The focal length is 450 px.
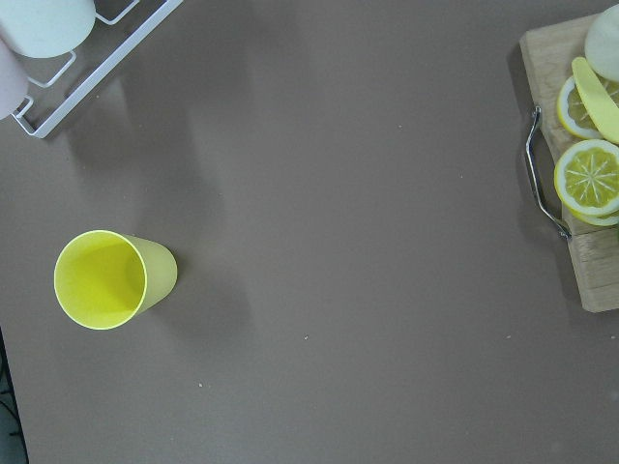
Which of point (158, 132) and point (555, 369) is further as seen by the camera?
point (158, 132)

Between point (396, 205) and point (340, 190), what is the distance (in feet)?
0.160

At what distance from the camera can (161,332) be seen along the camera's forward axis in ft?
1.327

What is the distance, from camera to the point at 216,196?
403 millimetres

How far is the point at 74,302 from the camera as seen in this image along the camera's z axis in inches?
13.46

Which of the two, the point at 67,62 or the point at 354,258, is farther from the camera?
the point at 67,62

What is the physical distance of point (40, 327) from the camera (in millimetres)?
417

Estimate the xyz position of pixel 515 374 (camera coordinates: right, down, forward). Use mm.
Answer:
(169, 115, 369)

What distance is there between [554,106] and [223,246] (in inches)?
11.67

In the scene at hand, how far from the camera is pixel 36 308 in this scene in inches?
16.47

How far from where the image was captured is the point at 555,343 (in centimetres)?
36.7

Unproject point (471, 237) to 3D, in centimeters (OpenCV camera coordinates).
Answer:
(13.5, 0.2, 37.6)

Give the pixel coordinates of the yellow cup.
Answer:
(101, 281)

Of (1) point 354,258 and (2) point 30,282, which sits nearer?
(1) point 354,258

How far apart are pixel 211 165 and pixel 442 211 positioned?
20.6 centimetres

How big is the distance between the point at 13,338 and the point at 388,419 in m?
0.352

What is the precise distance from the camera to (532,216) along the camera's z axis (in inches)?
14.59

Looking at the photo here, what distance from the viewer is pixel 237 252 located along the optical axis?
399 millimetres
